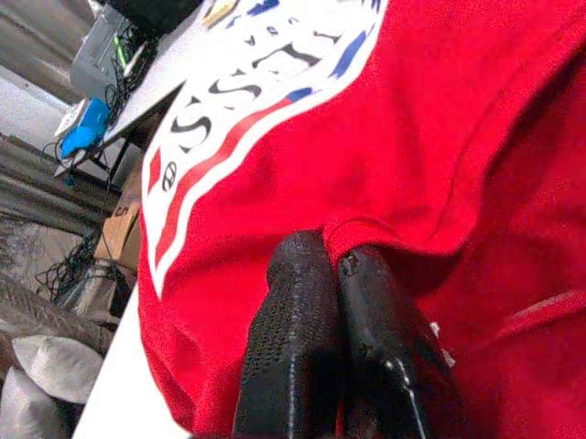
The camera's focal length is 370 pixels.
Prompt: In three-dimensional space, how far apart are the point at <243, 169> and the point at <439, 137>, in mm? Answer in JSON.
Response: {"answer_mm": 65}

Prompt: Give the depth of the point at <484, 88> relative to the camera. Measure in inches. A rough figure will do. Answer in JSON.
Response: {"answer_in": 4}

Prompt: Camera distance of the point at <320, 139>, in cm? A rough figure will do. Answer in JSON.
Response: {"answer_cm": 13}

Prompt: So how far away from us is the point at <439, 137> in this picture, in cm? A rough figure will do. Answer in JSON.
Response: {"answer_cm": 12}

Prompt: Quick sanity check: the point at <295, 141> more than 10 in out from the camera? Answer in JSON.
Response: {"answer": false}

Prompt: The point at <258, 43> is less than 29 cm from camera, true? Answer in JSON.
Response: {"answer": true}

